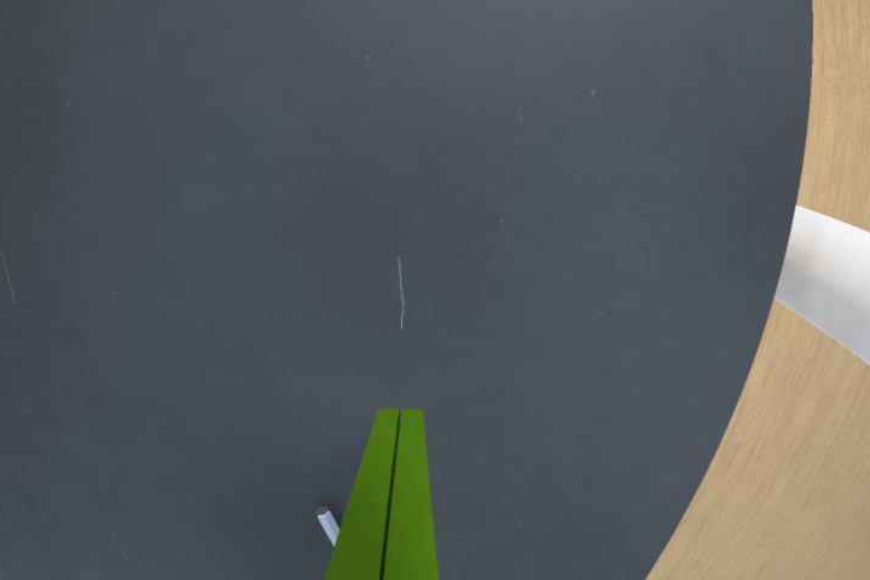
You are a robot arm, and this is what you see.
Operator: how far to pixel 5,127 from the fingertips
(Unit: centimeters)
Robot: roughly 20.1 centimetres
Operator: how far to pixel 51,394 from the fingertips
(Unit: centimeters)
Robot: roughly 19.1 centimetres
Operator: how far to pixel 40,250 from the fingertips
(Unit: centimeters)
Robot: roughly 16.8 centimetres
